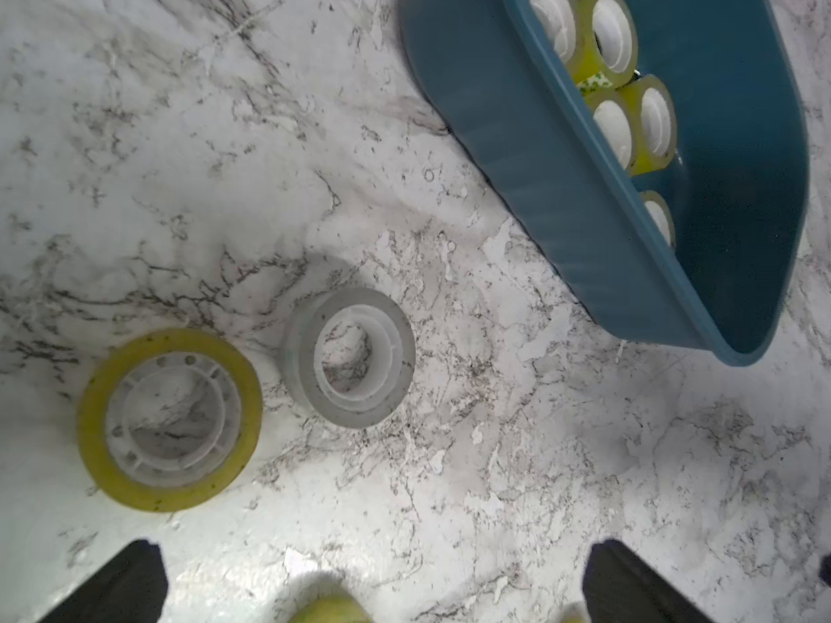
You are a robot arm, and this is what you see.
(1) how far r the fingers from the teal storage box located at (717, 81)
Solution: about 29.8 cm
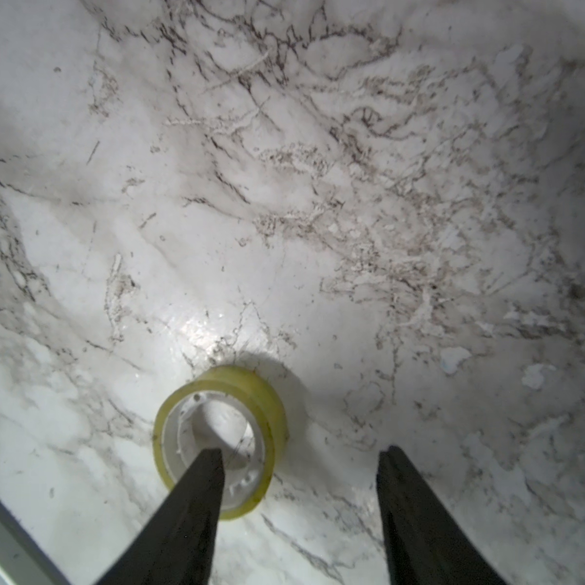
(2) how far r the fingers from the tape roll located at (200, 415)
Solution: about 4.8 cm
